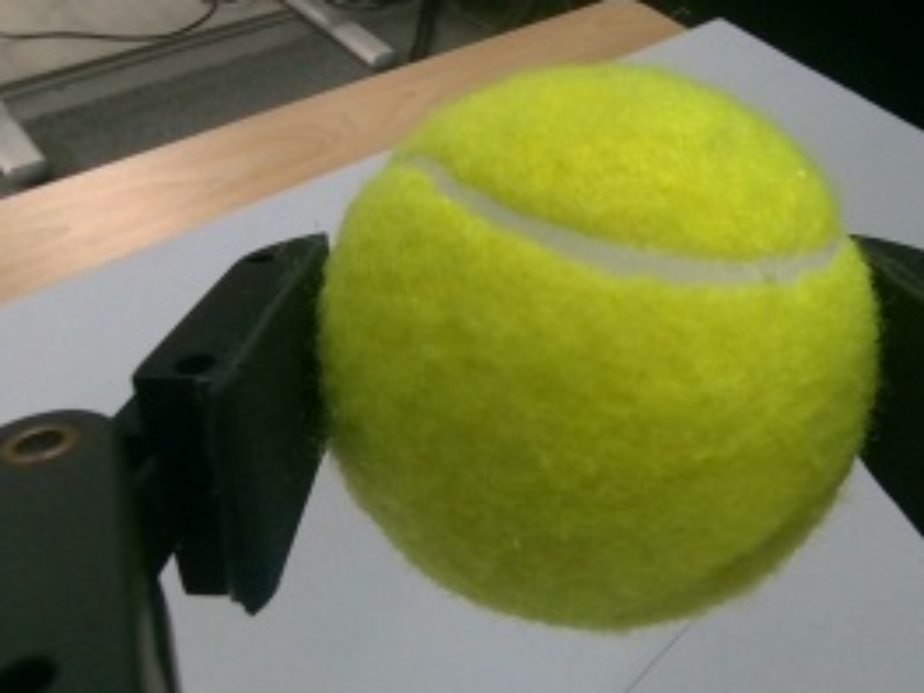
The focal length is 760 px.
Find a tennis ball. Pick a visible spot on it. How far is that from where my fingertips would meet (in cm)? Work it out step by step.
Where the fingertips would meet: at (568, 320), depth: about 10.8 cm
Tennis ball: at (600, 306), depth: about 7.6 cm
Forward = object depth - fingertip depth = 7.6 - 10.8 = -3.2 cm
Right of the fingertips: about 0.2 cm
Down from the fingertips: about 0.0 cm
Distance = sqrt(forward^2 + right^2 + down^2) = sqrt((-3.2)^2 + 0.2^2 + 0.0^2) = 3.2 cm
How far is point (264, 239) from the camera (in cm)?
38.7
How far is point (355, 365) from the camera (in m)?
0.09
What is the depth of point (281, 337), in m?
0.09
